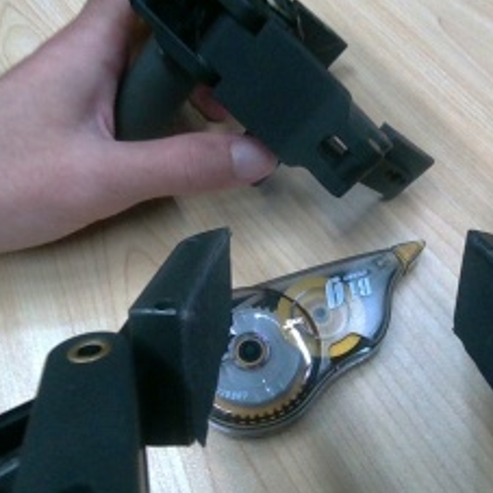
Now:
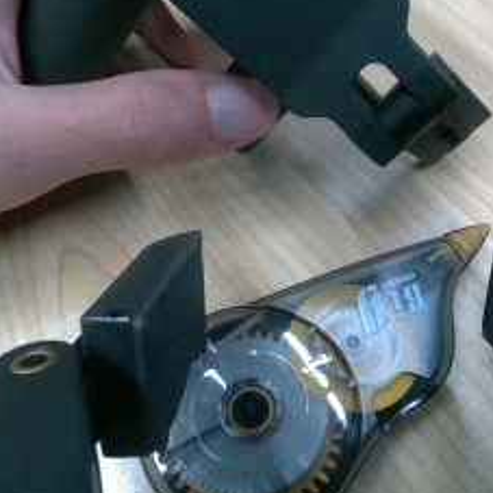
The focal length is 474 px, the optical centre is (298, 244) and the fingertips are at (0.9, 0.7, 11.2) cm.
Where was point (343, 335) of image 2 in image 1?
[314, 308]
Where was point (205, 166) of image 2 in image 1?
[229, 194]
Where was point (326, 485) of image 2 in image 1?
[295, 401]
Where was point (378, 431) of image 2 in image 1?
[332, 369]
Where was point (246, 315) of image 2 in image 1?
[250, 294]
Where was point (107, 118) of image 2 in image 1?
[169, 163]
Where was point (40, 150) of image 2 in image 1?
[127, 182]
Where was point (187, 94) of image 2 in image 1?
[219, 149]
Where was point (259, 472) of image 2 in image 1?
[253, 388]
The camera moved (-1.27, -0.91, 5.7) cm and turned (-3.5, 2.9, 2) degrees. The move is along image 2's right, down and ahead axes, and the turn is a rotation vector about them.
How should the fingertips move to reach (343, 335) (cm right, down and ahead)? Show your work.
Same point in image 1: (314, 308)
Lens distortion: small
Corrected for the turn = (314, 308) rotated by (3.5, -2.9, -2) degrees = (292, 279)
Shift in y = 279 - 335 = -56 px
Pixels from centre = 279 - 244 = 35 px
Depth = (focal length * move down - pixels from centre * move ahead) / shift = (474 * (-0.91) - 35 * 5.7) / (-56) = (-431.34 - 199.5) / (-56) = -630.84 / (-56) = 11.3 cm
Right of the camera = (x - centre x) * depth / focal length = (343 - 298) * 11.3 / 474 = 1.1 cm
Down from the camera = (y - centre y) * depth / focal length = (335 - 244) * 11.3 / 474 = 2.2 cm
Offset = (right, down, depth) - fingertips = (1.1, 2.2, 11.3) - (0.9, 0.7, 11.2) = (0.2, 1.5, 0.1) cm
Would closing now pinch that exact spot? maybe
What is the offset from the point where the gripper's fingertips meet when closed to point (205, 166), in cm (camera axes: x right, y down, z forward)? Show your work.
Same point in image 1: (229, 194)
Lens distortion: small
Corrected for the turn = (229, 194) rotated by (3.5, -2.9, -2) degrees = (201, 167)
Shift in x = 201 - 205 = -4 px, too small to triangulate
Depth by eye ~ 15.3 cm
Right of the camera = (x - centre x) * depth / focal length = (205 - 298) * 15.3 / 474 = -3.0 cm
Down from the camera = (y - centre y) * depth / focal length = (166 - 244) * 15.3 / 474 = -2.5 cm
Offset = (right, down, depth) - fingertips = (-3.0, -2.5, 15.3) - (0.9, 0.7, 11.2) = (-3.9, -3.2, 4.1) cm
Would closing now pinch that exact spot? no
